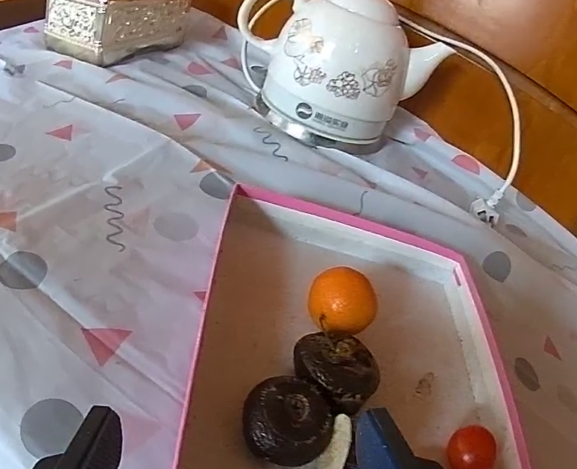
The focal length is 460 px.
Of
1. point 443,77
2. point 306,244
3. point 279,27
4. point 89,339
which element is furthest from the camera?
point 279,27

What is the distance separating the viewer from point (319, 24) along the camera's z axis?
43.3cm

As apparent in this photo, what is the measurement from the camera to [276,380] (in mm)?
207

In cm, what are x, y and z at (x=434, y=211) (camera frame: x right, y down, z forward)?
(13.7, -2.4, 41.3)

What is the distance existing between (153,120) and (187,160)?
0.291 feet

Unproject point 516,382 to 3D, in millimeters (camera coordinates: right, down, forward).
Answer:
(174, 105, 302)

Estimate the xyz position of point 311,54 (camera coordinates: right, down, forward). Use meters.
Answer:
(0.026, -0.183, 0.440)

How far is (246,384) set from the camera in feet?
0.73

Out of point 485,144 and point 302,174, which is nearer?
point 302,174

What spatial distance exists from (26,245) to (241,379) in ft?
0.50

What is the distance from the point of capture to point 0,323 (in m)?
0.20

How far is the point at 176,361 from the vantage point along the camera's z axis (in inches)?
8.75

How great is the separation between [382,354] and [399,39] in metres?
0.34

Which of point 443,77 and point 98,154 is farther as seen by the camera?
point 443,77

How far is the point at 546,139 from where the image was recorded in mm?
507

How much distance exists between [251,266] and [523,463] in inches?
8.16

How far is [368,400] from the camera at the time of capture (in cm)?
24.2

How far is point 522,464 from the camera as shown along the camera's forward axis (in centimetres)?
20.8

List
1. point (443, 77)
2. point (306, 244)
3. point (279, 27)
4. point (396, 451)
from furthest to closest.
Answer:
point (279, 27), point (443, 77), point (306, 244), point (396, 451)

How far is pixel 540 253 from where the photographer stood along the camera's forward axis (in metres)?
0.49

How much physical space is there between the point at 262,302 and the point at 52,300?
0.402 feet

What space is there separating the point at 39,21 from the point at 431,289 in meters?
0.66

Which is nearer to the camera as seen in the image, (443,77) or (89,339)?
(89,339)
